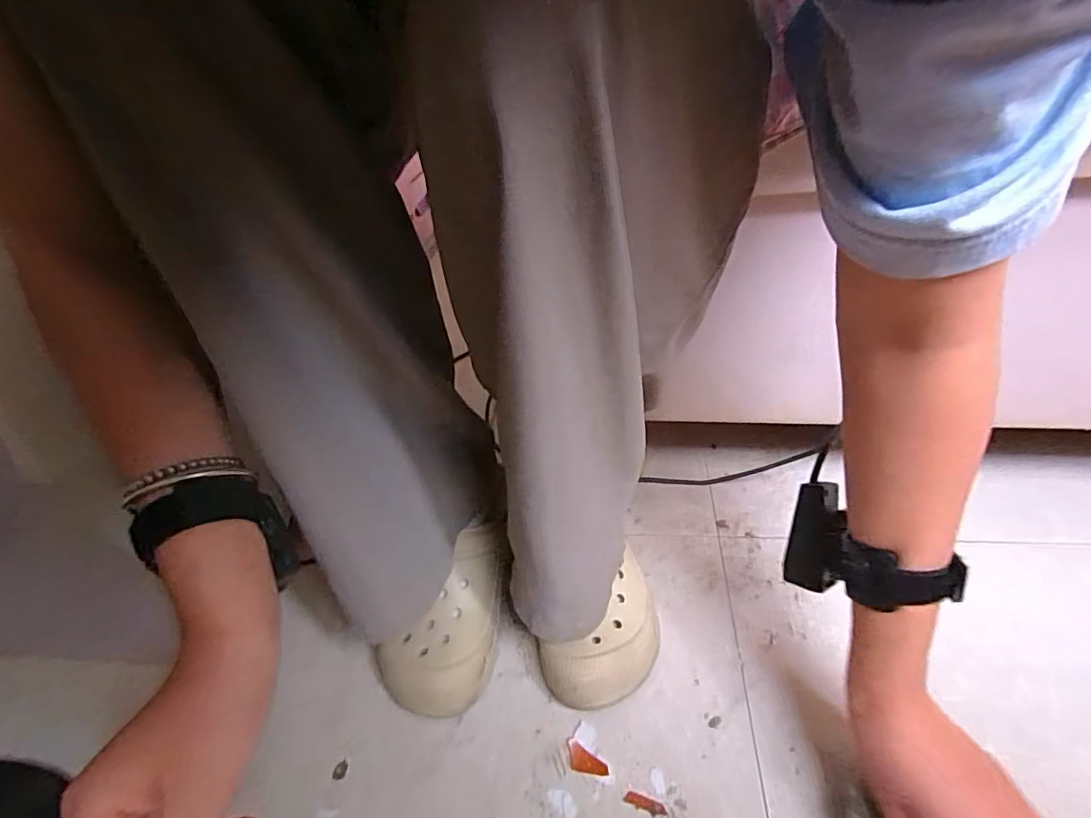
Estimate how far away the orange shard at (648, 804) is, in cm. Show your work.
Opposite edges: (625, 793), (667, 815)
Real size ≈ 3.3 cm
Size in pixels = √((667 - 625)² + (815 - 793)²) = 47 px
Focal length ≈ 530 px
Distance = focal length × real size / size in pixels = 530 × 3.3 / 47 = 37.2 cm
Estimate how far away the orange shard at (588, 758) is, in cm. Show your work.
Opposite edges: (567, 744), (609, 775)
Real size ≈ 3.8 cm
Size in pixels = √((609 - 567)² + (775 - 744)²) = 52 px
Distance = focal length × real size / size in pixels = 530 × 3.8 / 52 = 38.7 cm
